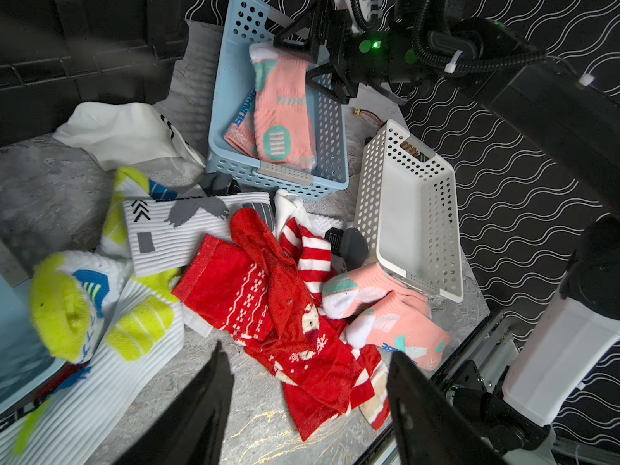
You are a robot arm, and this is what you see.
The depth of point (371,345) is 43.8 cm.
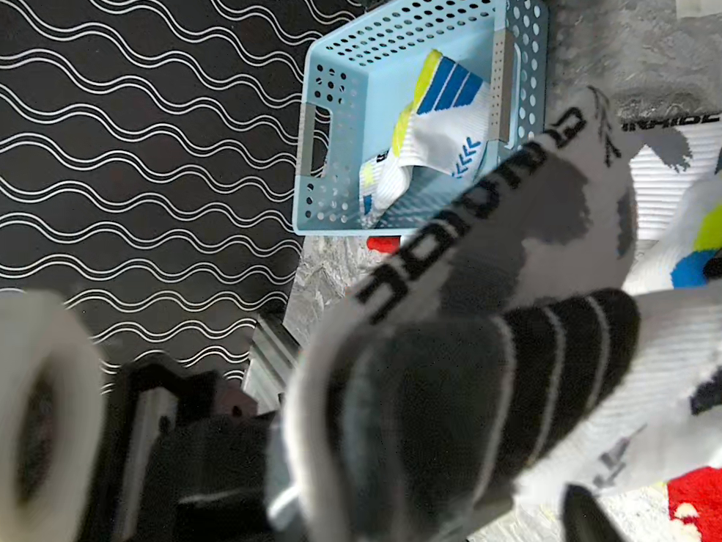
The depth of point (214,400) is 13.9 cm.
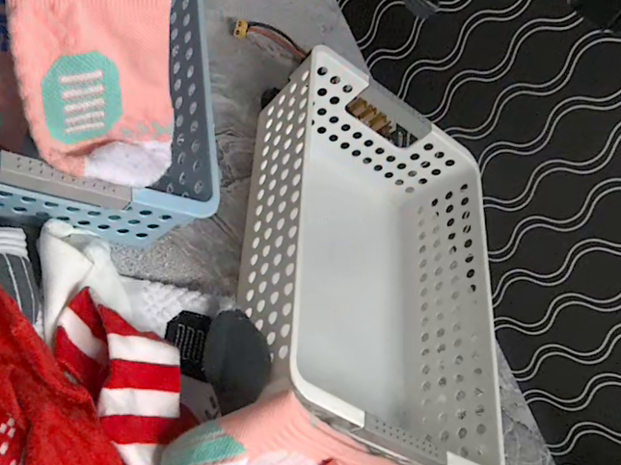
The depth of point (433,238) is 66.6 cm.
